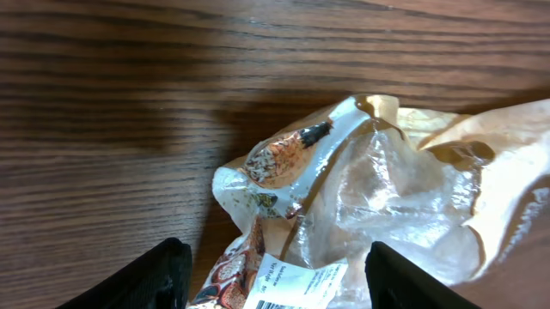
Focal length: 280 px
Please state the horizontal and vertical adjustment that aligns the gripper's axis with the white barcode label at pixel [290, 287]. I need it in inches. 0.3in right / 1.2in down
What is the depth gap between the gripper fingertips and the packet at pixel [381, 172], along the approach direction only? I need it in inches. roughly 1.2in
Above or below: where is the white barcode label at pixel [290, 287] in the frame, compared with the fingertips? below
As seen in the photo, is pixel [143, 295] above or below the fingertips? below
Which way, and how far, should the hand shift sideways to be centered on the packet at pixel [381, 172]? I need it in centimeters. 4.4cm right
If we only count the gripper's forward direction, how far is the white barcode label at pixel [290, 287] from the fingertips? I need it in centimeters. roughly 1.2cm
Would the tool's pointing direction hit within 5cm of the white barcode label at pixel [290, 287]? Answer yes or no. yes
